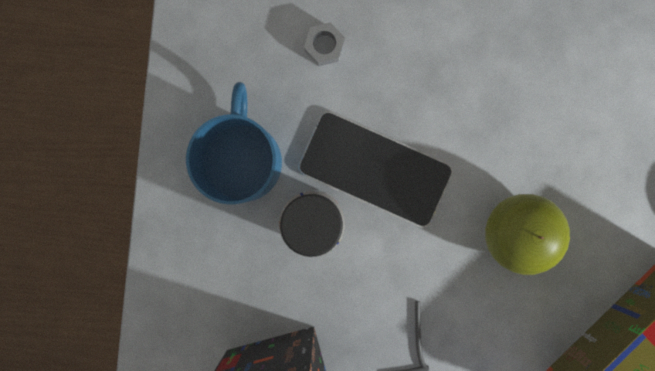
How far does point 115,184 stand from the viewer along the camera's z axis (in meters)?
1.543

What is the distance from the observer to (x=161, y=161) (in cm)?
67.3

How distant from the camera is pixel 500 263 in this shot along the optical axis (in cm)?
63.0

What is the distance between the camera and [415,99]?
673mm

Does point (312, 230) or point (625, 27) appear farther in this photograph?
point (625, 27)

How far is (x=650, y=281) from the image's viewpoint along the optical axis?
0.650m

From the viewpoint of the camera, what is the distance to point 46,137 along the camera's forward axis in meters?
1.543

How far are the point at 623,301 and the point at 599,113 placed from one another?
0.203 meters

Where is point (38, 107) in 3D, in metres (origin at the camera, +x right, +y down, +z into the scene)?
(-0.718, -0.195, 1.543)

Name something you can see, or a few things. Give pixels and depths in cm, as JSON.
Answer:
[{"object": "phone", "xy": [375, 169], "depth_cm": 66.5}, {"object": "mug", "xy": [233, 155], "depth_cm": 66.9}]

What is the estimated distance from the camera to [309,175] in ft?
2.181

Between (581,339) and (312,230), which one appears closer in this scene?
(312,230)

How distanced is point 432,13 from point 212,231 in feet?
1.101

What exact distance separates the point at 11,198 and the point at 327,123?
118.1cm

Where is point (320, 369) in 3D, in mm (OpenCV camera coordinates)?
(-6, 182, 613)

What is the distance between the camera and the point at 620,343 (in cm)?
60.3

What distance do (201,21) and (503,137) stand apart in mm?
351

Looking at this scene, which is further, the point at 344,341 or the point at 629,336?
the point at 344,341
